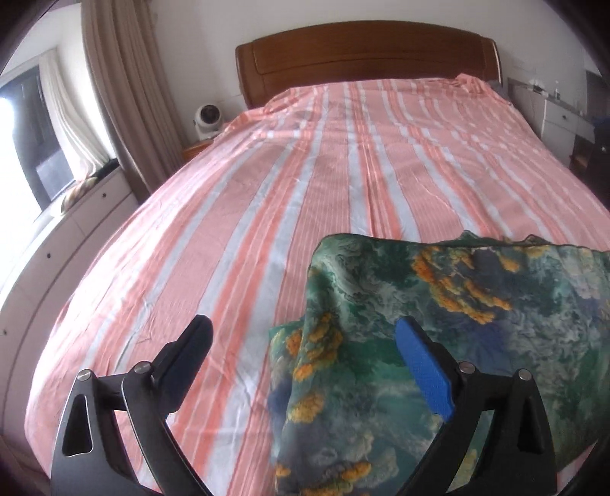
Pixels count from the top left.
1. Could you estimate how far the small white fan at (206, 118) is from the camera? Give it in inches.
60.7 inches
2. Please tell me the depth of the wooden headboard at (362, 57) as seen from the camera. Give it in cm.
112.6 centimetres
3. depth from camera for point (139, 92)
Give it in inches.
46.7 inches
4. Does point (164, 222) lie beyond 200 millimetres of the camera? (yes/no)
yes
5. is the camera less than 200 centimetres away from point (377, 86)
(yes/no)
yes
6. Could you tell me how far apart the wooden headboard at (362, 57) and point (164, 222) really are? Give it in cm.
160.2 centimetres
